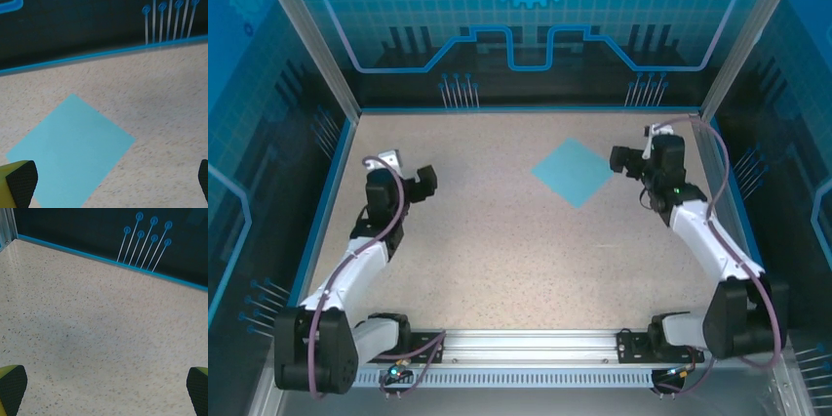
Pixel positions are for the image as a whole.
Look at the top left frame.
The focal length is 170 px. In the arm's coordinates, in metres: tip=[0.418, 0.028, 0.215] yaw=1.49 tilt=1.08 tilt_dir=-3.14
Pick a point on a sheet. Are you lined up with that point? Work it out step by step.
Sheet: at (69, 149)
Going straight down, the gripper lands at: (137, 204)
Gap right in the image ~ -0.124 m
Gap up in the image ~ 0.093 m
Image right, in the arm's axes = (cos(yaw), sin(yaw)) = (cos(1.49), sin(1.49)) = (0.081, 0.997)
Image up, in the arm's axes = (-sin(yaw), cos(yaw)) = (-0.997, 0.081)
Move = gap right * image right + gap up * image up = -0.124 * (0.081, 0.997) + 0.093 * (-0.997, 0.081) = (-0.103, -0.116) m
Goal = tip + move = (0.418, 0.028) + (-0.103, -0.116) = (0.315, -0.088) m
Length of the move = sqrt((-0.103)**2 + (-0.116)**2) = 0.155 m
Lined up (within 0.02 m)? 0.155 >= 0.02, so no
